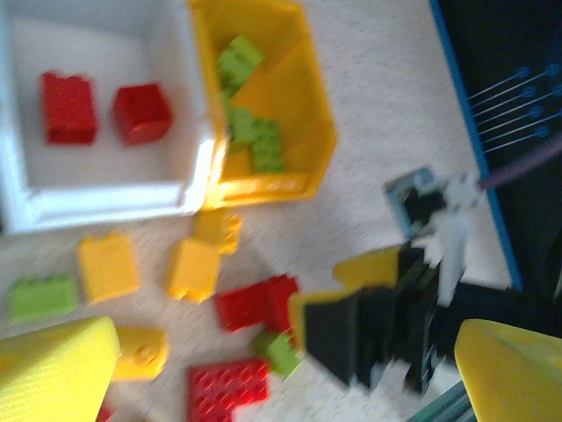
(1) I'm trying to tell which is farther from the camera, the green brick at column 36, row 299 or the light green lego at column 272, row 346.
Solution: The light green lego.
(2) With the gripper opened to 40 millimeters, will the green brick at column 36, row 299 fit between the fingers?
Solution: Yes.
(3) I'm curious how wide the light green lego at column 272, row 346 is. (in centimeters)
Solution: About 2.5 centimeters.
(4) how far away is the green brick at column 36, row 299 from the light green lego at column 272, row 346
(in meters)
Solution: About 0.168 meters.
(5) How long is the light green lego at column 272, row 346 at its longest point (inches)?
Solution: About 1.6 inches.
